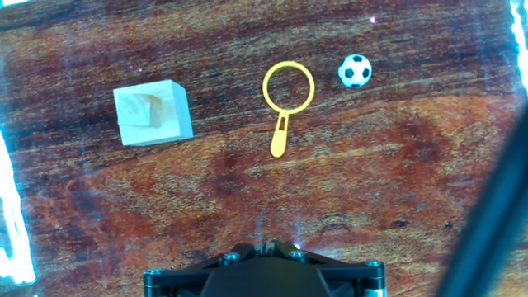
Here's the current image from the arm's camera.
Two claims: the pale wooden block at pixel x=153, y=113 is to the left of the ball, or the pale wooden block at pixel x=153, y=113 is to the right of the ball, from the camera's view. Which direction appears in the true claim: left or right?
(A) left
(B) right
(A) left
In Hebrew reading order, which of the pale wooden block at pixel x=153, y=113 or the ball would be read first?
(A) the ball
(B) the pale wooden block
(A) the ball
